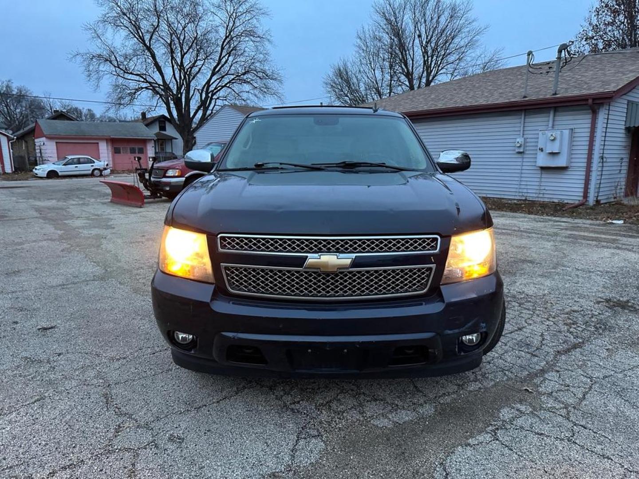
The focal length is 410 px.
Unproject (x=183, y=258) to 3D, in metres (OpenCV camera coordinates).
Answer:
(-0.70, 0.10, 2.09)

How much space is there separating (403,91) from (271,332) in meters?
40.3

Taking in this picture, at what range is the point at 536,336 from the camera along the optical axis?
324 cm

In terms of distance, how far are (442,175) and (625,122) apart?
1209cm

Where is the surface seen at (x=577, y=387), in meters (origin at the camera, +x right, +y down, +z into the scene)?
(1.59, 0.92, 2.53)

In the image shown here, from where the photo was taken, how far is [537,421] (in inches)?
87.0

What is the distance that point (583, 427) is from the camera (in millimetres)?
2160

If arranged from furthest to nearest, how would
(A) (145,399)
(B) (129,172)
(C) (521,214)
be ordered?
(B) (129,172) > (C) (521,214) > (A) (145,399)

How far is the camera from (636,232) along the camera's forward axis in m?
7.71

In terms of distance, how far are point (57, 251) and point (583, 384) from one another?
6.72 m

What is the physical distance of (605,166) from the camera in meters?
11.4

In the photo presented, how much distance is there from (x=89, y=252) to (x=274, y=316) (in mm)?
5319

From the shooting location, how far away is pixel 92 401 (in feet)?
7.80

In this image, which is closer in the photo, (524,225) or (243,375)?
(243,375)

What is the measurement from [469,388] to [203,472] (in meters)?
1.60

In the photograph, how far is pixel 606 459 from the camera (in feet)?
6.32

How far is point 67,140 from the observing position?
118ft

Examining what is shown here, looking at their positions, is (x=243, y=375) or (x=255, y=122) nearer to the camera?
(x=243, y=375)

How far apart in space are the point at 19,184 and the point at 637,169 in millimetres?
27783

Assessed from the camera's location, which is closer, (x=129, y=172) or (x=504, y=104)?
(x=504, y=104)

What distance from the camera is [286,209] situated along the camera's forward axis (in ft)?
6.52

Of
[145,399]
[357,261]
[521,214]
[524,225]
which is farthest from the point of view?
[521,214]

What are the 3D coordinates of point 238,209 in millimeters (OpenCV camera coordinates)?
(-402, -151, 2031)
